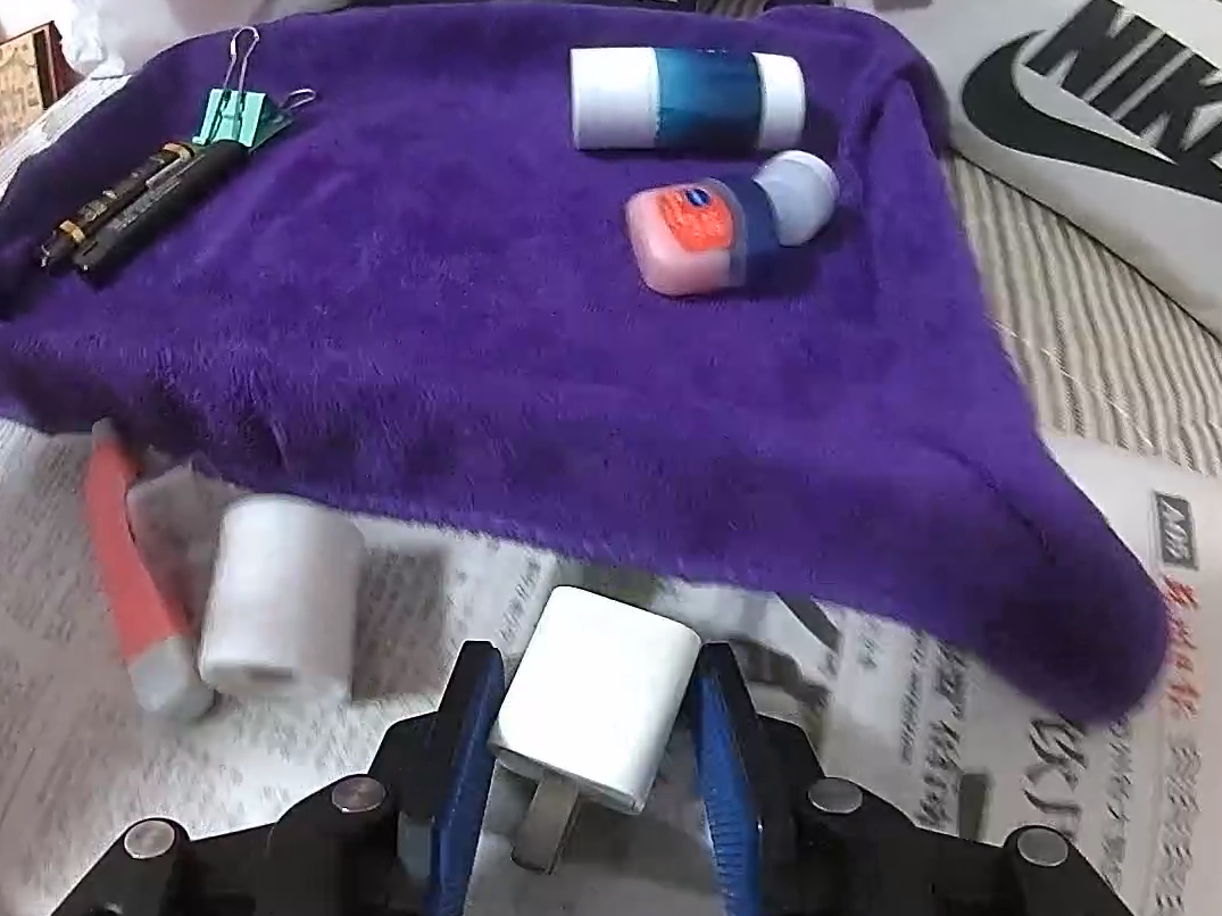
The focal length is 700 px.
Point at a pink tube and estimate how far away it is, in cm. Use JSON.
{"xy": [130, 576], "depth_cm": 12.6}
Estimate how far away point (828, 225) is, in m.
0.195
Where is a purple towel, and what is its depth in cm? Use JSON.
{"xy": [414, 326], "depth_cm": 17.4}
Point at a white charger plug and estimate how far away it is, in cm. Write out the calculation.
Position in the image: (593, 713)
Edge pixels: (500, 708), (660, 765)
Size in the image = sqrt((660 - 500)^2 + (765 - 708)^2) = 170 px
Real size ≈ 2.6 cm
Depth = focal length * real size / size in the image = 700 * 2.6 / 170 = 10.7 cm
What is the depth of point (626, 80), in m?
0.193
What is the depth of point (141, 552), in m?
0.130
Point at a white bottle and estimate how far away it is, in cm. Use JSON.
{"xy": [283, 610], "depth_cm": 10.8}
